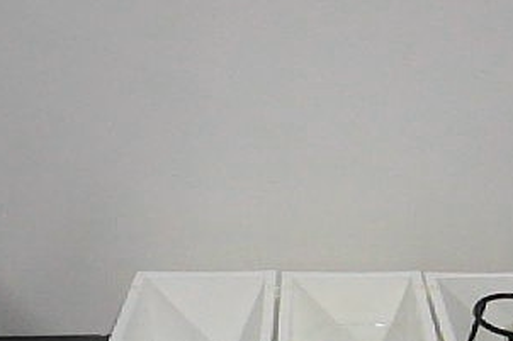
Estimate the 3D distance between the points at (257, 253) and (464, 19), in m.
0.35
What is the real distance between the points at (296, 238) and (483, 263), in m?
0.22
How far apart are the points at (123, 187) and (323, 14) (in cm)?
29.2
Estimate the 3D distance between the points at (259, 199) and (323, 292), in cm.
13.1
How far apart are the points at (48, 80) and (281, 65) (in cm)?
24.9
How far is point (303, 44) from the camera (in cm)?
87.8
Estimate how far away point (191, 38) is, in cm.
87.1
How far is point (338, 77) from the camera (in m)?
0.90
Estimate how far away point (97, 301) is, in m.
0.99
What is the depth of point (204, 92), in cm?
89.7
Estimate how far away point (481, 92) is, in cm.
90.2
